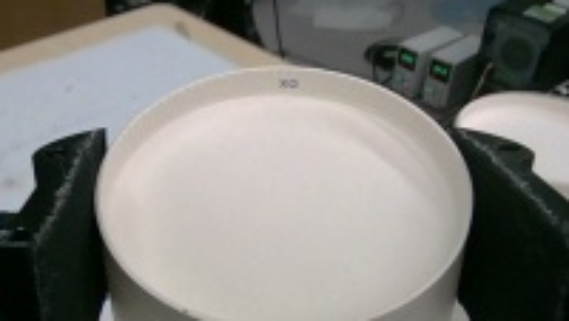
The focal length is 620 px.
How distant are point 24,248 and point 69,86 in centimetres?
55.9

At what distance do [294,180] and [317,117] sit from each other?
0.62 inches

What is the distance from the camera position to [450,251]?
87 mm

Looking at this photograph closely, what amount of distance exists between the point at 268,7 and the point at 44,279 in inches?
101.55

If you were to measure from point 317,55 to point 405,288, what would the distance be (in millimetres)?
2196

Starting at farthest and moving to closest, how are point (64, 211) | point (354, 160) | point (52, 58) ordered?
point (52, 58), point (354, 160), point (64, 211)

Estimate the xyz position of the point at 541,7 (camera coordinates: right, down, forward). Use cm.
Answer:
(62.3, -37.1, 160.6)

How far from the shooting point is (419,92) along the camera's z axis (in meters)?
1.94

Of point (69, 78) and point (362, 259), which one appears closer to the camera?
point (362, 259)

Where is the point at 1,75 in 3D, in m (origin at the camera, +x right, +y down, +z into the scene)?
(-0.285, -0.086, 0.606)

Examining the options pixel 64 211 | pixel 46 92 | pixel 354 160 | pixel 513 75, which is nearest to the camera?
pixel 64 211

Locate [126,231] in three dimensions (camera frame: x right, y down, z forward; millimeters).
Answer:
(-23, 11, 89)

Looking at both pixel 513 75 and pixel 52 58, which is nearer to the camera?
pixel 52 58

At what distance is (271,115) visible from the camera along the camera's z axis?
0.356ft

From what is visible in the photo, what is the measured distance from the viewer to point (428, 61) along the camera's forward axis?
6.182ft

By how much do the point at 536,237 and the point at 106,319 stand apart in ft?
1.06

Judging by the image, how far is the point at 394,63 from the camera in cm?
202.5

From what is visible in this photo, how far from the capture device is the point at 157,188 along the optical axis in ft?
0.31

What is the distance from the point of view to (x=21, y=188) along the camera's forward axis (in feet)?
1.50

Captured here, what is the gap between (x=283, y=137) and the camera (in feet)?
0.34

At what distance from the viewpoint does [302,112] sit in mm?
109
